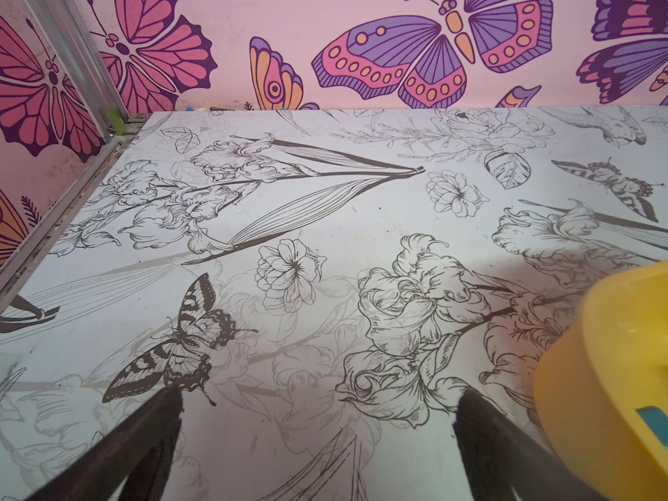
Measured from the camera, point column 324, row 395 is 16.5 centimeters away.
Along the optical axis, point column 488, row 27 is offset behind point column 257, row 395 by 18.1 centimeters.
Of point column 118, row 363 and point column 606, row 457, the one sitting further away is point column 118, row 363.
